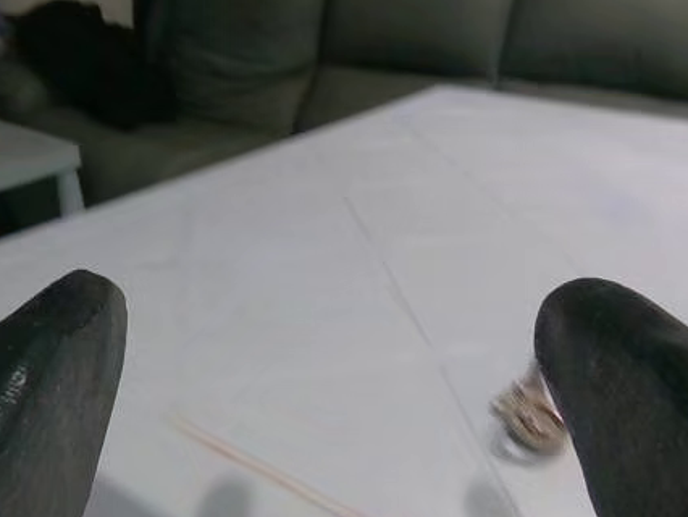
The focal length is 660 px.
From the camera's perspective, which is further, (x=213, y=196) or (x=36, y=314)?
(x=213, y=196)

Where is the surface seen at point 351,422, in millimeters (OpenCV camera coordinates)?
(2, 60, 243)

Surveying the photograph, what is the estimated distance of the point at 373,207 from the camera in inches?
17.95

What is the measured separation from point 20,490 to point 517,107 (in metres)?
0.843

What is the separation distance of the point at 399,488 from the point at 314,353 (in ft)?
0.265

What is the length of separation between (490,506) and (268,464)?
0.072 metres

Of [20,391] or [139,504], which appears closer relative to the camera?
[20,391]

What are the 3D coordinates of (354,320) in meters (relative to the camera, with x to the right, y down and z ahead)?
(0.004, 0.030, 0.312)

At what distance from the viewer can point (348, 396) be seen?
25.7 centimetres

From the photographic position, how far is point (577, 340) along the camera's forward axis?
0.095 m

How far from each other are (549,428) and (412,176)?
1.023ft

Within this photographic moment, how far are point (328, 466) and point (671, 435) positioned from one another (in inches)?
6.37

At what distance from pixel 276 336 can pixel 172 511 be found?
0.353 feet

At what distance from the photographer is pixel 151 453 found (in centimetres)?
21.7

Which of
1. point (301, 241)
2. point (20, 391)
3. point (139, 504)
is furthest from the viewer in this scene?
point (301, 241)

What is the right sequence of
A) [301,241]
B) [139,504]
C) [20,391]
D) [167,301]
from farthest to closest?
[301,241]
[167,301]
[139,504]
[20,391]

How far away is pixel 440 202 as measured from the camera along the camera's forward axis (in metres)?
0.477

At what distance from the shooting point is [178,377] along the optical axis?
10.09 inches

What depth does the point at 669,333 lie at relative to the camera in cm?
8.0

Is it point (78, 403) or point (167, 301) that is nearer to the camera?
point (78, 403)

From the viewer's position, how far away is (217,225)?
405 mm

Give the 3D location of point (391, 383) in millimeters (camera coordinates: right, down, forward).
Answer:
(19, 51, 267)

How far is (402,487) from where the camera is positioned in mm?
216
